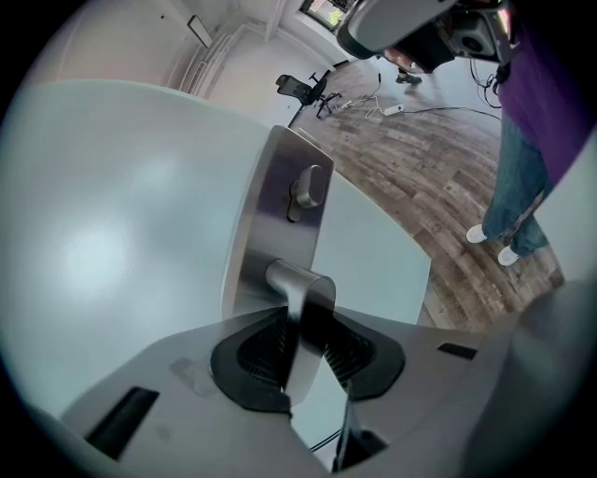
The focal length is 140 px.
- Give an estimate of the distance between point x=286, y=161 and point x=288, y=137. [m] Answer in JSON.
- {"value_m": 0.025}
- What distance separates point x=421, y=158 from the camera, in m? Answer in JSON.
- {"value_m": 0.806}
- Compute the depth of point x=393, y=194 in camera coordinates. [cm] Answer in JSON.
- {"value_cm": 98.2}
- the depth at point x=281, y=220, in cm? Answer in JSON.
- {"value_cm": 11.7}
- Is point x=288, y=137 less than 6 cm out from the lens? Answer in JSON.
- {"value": false}
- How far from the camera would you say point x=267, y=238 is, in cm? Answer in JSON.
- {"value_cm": 11.4}
